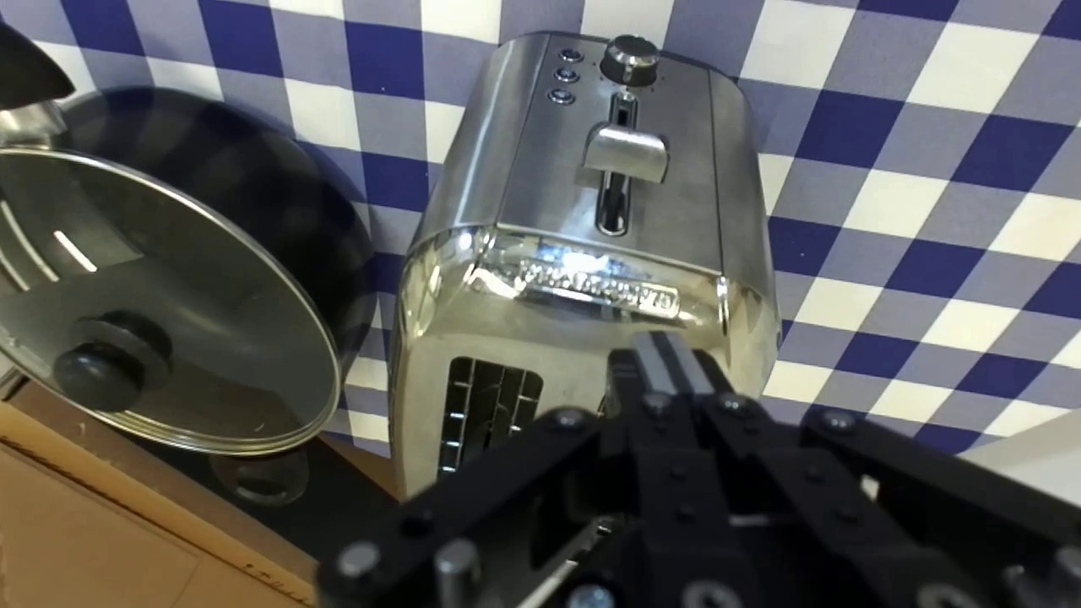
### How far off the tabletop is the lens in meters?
0.347

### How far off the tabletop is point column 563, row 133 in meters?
0.111

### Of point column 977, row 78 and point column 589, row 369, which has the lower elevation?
point column 977, row 78

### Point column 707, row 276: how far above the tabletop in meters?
0.168

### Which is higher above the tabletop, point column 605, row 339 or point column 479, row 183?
point column 605, row 339

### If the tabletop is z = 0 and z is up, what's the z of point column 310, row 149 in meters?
0.000

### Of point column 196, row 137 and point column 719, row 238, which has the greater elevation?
point column 719, row 238

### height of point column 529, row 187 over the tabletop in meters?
0.147

